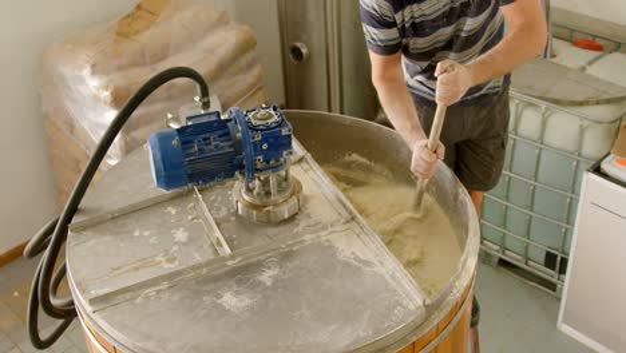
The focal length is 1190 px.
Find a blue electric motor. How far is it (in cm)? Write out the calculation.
Position in the image: (221, 147)
Edges: (151, 162), (290, 133)
Size in the image = √((290 − 151)² + (162 − 133)²) = 142 px
True size ≈ 40.6 cm
Distance from the camera = focal length × true size ÷ size in the image = 1190 × 40.6 ÷ 142 = 340.2 cm
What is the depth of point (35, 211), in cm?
555.4
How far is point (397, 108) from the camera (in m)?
3.93
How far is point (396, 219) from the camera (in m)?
3.74
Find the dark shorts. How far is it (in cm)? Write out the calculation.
Position in the image: (472, 138)
Edges: (459, 104), (492, 187)
Size in the image = √((492 − 459)² + (187 − 104)²) = 89 px
True size ≈ 32.3 cm
Distance from the camera = focal length × true size ÷ size in the image = 1190 × 32.3 ÷ 89 = 431.9 cm
